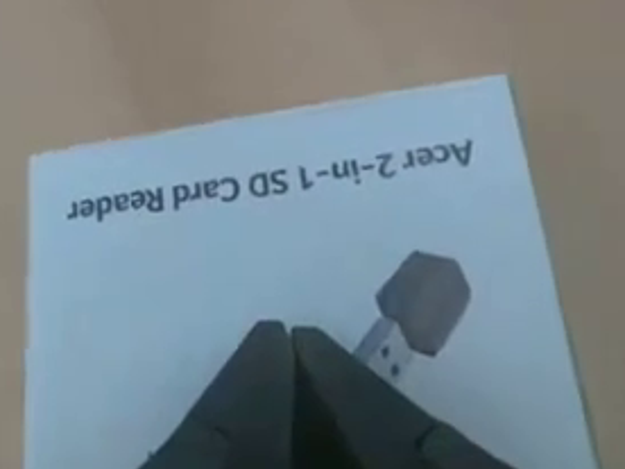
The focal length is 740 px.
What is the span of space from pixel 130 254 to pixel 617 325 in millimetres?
80

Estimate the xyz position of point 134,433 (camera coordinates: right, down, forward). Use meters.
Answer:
(-0.029, 0.032, 0.116)

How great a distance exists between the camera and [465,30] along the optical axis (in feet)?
0.461

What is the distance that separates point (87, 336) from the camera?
0.122 metres

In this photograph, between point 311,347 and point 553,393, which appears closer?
point 311,347

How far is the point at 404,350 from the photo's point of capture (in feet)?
0.388

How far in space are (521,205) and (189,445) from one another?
0.077 metres

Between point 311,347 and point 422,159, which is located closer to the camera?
point 311,347

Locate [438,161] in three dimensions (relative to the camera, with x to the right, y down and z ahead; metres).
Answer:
(0.021, -0.012, 0.128)

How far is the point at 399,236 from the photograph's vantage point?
12.3cm

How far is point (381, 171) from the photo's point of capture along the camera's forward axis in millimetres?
128

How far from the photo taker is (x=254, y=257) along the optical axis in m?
0.124

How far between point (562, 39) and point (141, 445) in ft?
0.334

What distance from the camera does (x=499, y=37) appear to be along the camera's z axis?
13.9 cm

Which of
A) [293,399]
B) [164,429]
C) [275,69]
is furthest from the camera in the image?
[275,69]

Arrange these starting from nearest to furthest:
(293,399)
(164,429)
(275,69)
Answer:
(293,399) → (164,429) → (275,69)

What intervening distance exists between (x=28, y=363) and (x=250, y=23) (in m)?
0.077

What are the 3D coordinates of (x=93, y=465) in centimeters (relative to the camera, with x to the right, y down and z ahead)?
(-3.5, 3.7, 11.5)

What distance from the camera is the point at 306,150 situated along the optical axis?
0.132m

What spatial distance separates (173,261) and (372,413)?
59 millimetres

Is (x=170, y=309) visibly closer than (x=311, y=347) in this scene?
No

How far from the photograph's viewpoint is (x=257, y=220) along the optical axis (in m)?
0.127

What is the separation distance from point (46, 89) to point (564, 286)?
0.104m
